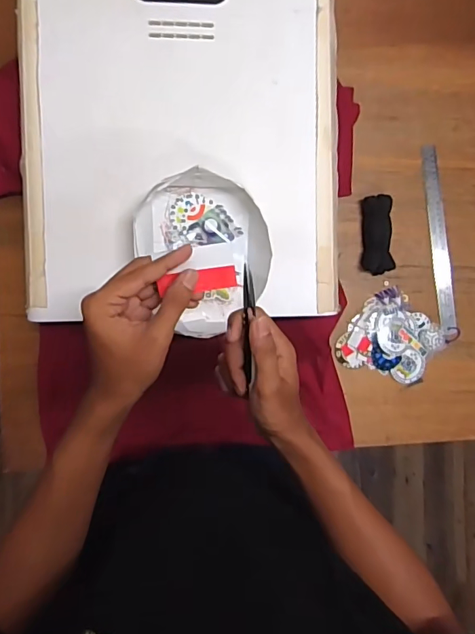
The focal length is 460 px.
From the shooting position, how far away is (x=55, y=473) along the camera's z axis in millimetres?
392

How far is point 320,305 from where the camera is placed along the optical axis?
619mm

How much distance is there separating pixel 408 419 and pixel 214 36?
669mm

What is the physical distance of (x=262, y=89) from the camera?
1.991 feet

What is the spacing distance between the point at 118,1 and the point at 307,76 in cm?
25.8

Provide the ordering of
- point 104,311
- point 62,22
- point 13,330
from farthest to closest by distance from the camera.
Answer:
1. point 13,330
2. point 62,22
3. point 104,311

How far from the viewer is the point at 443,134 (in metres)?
0.814

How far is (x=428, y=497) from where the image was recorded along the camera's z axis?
1652 millimetres

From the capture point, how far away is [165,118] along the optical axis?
59.4 centimetres

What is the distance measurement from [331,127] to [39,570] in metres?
0.592

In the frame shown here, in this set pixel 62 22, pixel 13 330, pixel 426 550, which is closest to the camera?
pixel 62 22

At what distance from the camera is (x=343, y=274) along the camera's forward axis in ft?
2.637

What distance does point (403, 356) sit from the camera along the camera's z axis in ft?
2.615

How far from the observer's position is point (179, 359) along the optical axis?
2.530 ft

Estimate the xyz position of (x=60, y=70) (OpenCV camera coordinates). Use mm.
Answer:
(-222, -308, 582)

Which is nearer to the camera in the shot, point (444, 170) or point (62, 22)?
point (62, 22)

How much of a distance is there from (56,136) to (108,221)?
4.82 inches

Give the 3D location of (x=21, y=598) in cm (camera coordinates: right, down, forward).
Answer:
(-17.6, 22.9, 37.8)

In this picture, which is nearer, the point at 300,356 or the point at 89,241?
the point at 89,241

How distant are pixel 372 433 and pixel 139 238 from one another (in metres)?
0.524

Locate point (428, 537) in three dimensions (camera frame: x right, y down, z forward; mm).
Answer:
(679, 785, 1650)

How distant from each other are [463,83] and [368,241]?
13.35 inches

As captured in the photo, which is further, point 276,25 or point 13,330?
point 13,330
